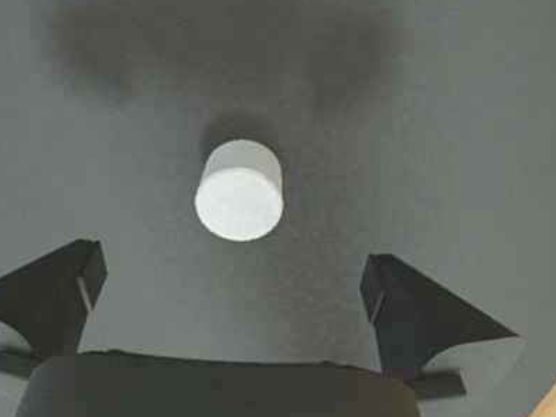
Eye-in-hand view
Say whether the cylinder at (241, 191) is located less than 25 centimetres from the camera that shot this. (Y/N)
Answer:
Y
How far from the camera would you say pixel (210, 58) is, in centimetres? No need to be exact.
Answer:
Roughly 14 centimetres
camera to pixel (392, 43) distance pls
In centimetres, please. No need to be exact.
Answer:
Roughly 14 centimetres
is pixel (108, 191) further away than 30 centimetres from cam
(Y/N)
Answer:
N
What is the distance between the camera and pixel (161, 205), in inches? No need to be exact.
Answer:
Roughly 7 inches
